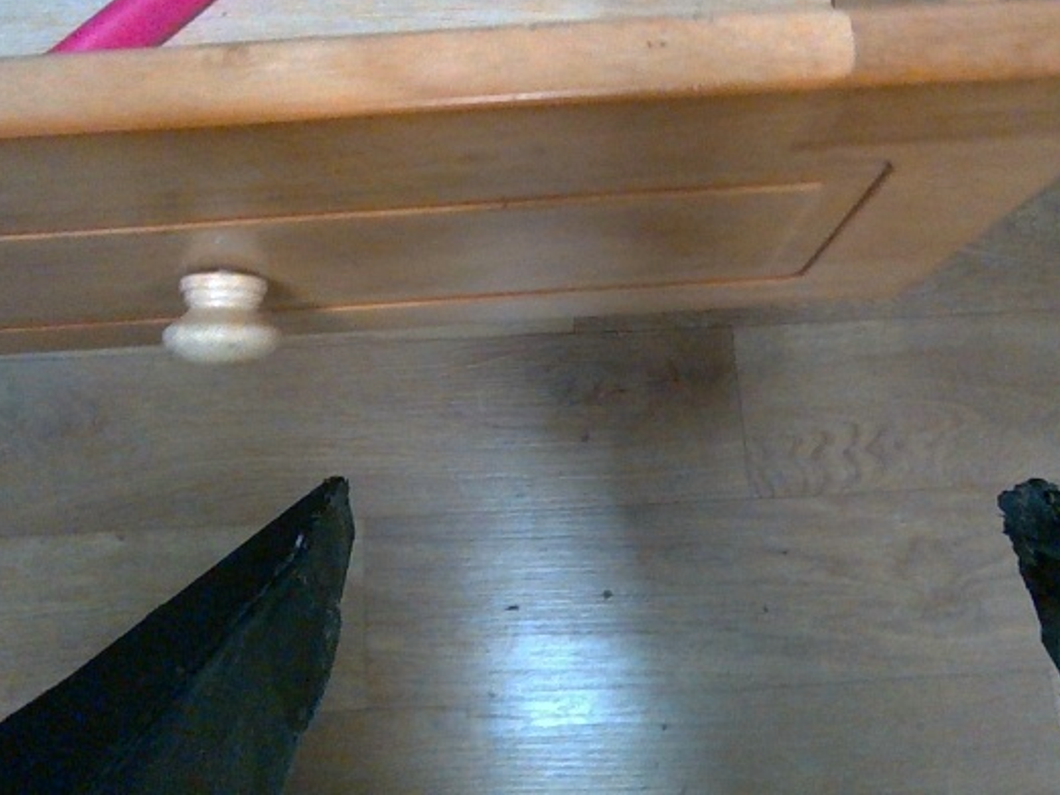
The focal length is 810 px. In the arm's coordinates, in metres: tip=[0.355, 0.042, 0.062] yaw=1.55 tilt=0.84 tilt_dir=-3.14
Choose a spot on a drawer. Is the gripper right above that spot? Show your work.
Drawer: pixel (562, 63)
Spot straight below the gripper: (629, 561)
Gap right in the image ≈ -0.014 m
Gap up in the image ≈ 0.065 m
Image right, in the arm's axes = (cos(yaw), sin(yaw)) = (cos(1.55), sin(1.55)) = (0.021, 1.000)
Image up, in the arm's axes = (-sin(yaw), cos(yaw)) = (-1.000, 0.021)
Move = gap right × image right + gap up × image up = -0.014 × (0.021, 1.000) + 0.065 × (-1.000, 0.021) = (-0.065, -0.013) m
New position = tip + move = (0.355, 0.042) + (-0.065, -0.013) = (0.290, 0.029) m
Distance to move = √((-0.065)² + (-0.013)²) = 0.066 m
Lined up (within 0.02 m)? 0.066 ≥ 0.02, so no
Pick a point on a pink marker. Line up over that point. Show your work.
Pink marker: pixel (165, 3)
Spot straight below the gripper: (629, 561)
Gap right in the image ≈ -0.140 m
Gap up in the image ≈ 0.150 m
Image right, in the arm's axes = (cos(yaw), sin(yaw)) = (cos(1.55), sin(1.55)) = (0.021, 1.000)
Image up, in the arm's axes = (-sin(yaw), cos(yaw)) = (-1.000, 0.021)
Move = gap right × image right + gap up × image up = -0.140 × (0.021, 1.000) + 0.150 × (-1.000, 0.021) = (-0.153, -0.137) m
New position = tip + move = (0.355, 0.042) + (-0.153, -0.137) = (0.202, -0.095) m
Distance to move = √((-0.153)² + (-0.137)²) = 0.205 m
Lined up before moving (within 0.02 m)? 0.205 ≥ 0.02, so no
